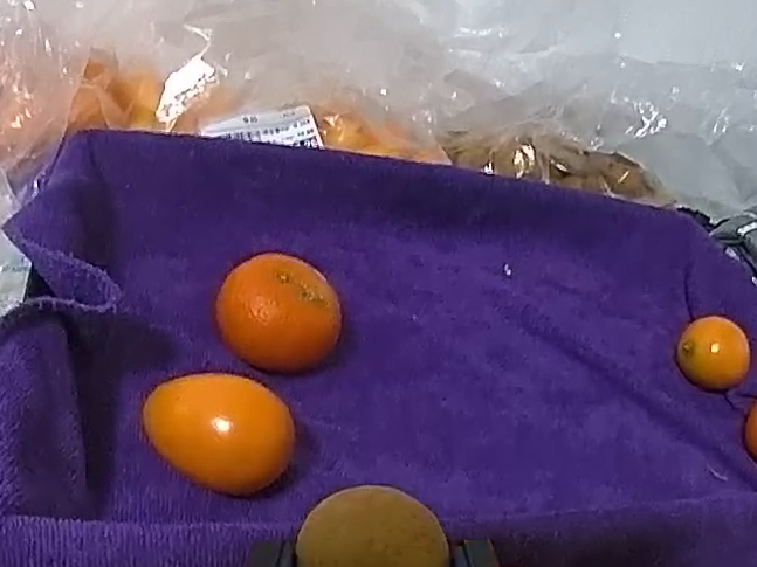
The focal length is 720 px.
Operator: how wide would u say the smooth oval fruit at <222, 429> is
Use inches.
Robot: around 1.2 inches
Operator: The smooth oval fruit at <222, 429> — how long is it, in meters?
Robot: around 0.042 meters
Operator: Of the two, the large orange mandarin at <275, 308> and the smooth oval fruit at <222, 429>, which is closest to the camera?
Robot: the smooth oval fruit
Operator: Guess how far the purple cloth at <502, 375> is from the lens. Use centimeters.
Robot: around 27.0 centimeters
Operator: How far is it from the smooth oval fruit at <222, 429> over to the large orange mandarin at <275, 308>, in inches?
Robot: around 2.2 inches
